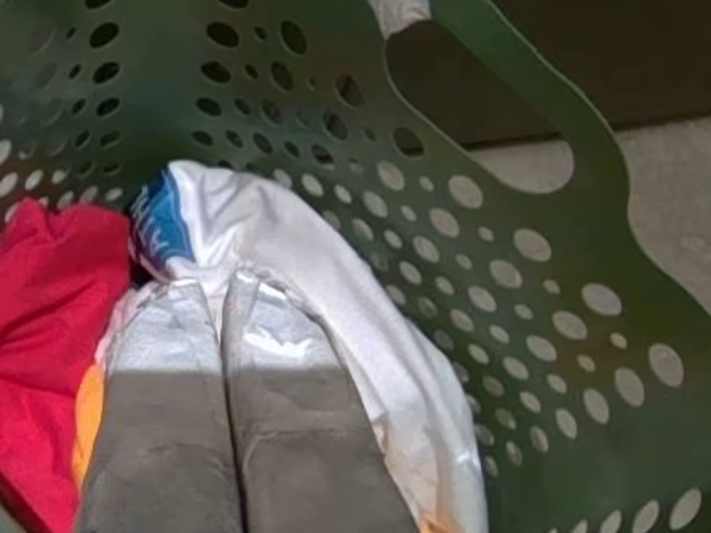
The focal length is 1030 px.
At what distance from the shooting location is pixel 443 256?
0.551 m

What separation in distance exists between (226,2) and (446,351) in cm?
22.7

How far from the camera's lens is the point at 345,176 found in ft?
1.854

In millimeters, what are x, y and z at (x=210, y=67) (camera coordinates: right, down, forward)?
(-81, -109, 574)

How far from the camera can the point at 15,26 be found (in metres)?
0.468

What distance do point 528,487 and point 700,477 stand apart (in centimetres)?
14.4

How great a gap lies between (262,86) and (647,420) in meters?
0.252

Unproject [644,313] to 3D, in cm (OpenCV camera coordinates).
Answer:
(12.3, 2.2, 49.1)

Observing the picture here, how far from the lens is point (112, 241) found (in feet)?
1.994

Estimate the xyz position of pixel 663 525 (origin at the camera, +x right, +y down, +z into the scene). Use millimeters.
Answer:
(129, 112, 473)

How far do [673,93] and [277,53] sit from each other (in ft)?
1.287

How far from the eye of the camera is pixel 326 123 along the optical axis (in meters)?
0.548

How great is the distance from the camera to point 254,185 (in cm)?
60.4

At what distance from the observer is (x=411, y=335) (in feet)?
1.900

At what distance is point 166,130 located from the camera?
61.3cm

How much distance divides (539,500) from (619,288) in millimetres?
155

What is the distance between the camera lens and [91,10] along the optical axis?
51.2 cm
